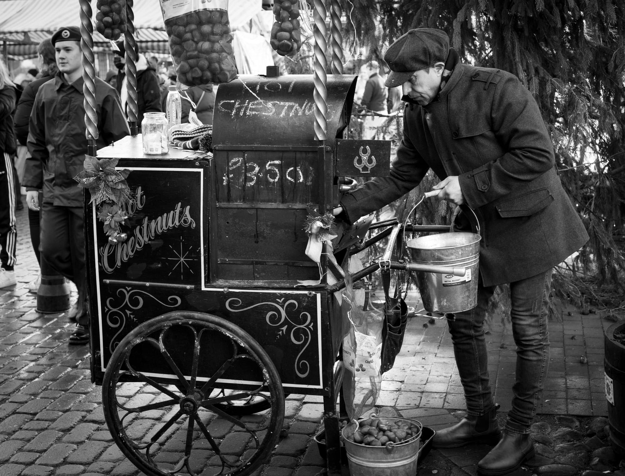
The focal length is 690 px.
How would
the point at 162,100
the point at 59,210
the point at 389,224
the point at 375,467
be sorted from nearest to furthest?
the point at 375,467 → the point at 389,224 → the point at 59,210 → the point at 162,100

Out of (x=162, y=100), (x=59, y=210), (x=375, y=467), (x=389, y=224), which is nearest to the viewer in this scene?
(x=375, y=467)

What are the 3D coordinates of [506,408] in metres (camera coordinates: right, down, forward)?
(1.02, 0.89, 3.64)

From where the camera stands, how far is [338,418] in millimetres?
2906

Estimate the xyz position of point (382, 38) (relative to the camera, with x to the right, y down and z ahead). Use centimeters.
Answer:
(44, -128, 443)

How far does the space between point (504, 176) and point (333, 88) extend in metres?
0.77

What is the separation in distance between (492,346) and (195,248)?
254 centimetres

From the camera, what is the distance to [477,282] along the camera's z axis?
2.92 metres

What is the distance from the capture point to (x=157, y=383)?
2916 mm

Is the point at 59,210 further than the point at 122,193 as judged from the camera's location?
Yes

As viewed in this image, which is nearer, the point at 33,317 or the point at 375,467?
the point at 375,467

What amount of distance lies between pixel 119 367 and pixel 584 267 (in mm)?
3180

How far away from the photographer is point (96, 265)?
2.89m

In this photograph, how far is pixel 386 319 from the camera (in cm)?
284

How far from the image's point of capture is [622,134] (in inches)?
168

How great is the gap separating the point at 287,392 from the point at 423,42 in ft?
4.94

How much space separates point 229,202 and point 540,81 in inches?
86.4

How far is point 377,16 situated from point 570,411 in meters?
2.61

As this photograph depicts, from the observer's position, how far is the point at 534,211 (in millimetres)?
2842

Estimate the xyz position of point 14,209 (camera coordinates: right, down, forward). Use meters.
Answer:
(-2.74, -0.26, 6.38)

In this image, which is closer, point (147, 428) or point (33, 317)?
point (147, 428)

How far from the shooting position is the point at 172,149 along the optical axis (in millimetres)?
2926

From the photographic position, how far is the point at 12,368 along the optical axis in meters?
4.32
